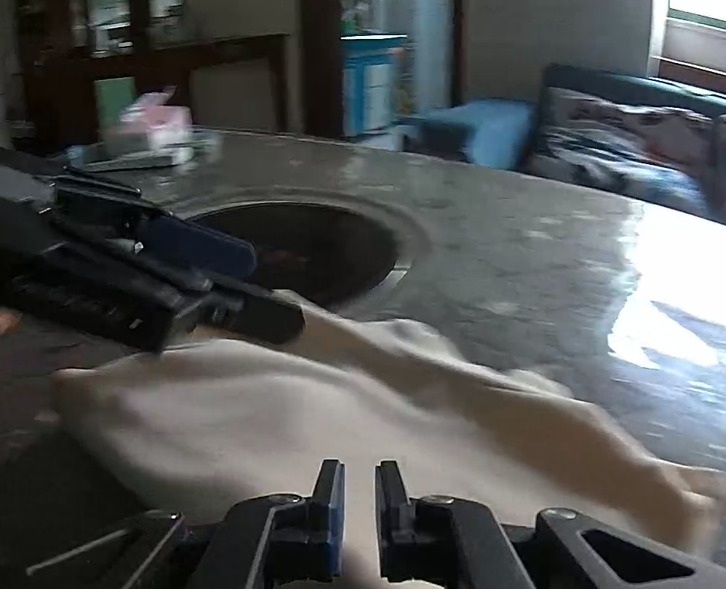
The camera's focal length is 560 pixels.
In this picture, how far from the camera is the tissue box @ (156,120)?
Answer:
75.0 cm
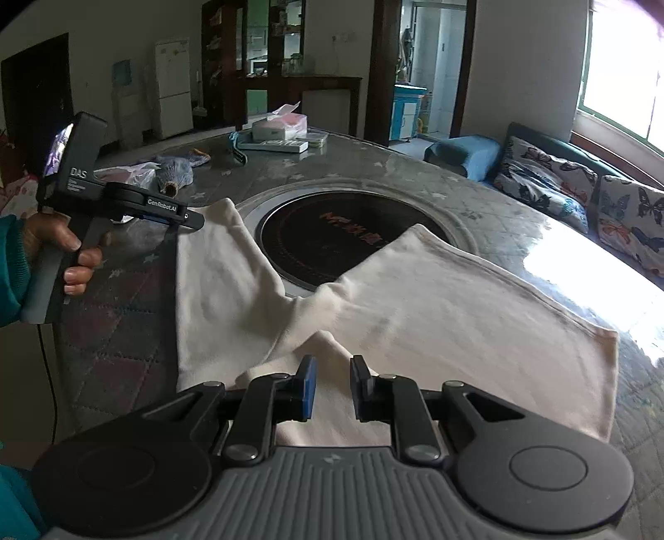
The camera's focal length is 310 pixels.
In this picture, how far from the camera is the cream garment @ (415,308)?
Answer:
25.6 cm
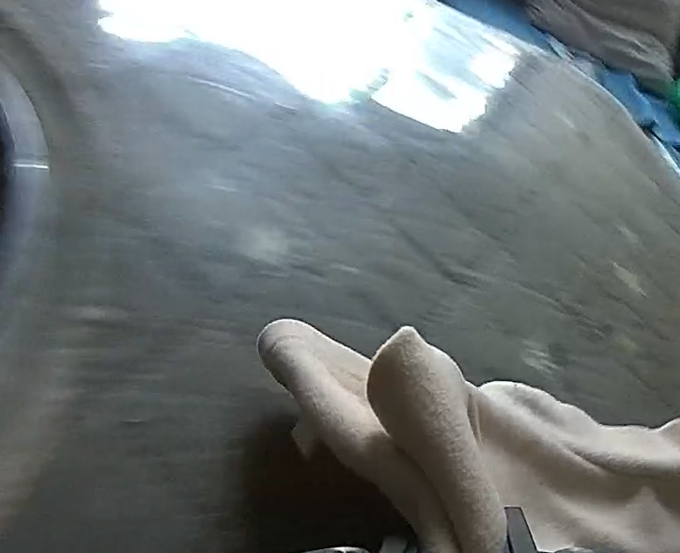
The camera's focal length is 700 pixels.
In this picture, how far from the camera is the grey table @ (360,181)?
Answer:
32.8 cm
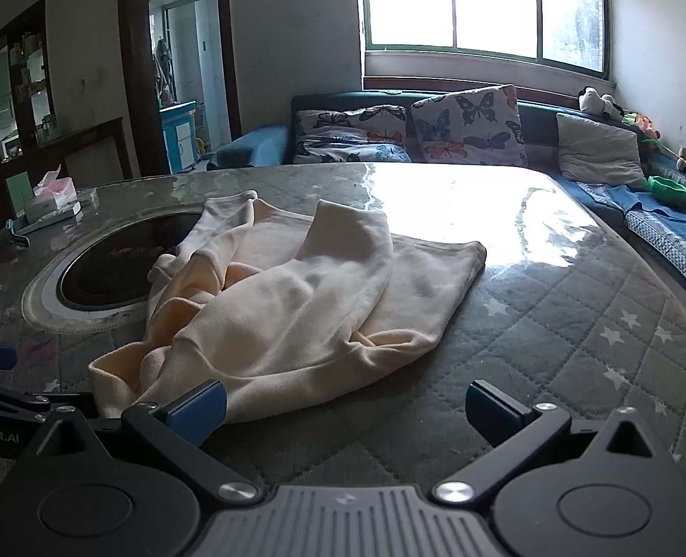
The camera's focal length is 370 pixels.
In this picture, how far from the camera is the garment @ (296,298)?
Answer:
27.0 cm
